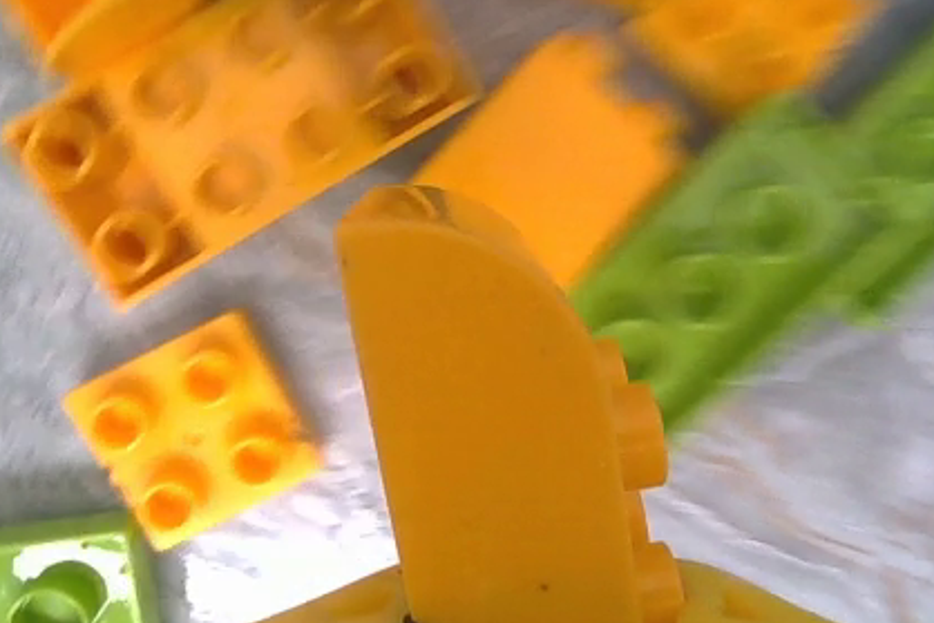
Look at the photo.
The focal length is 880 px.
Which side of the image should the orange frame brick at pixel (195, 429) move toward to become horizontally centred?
Right.
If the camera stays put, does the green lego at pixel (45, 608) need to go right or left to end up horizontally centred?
Right.
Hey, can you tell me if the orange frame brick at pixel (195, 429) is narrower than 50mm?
Yes.
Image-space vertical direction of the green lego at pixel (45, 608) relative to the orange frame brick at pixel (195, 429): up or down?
Down.
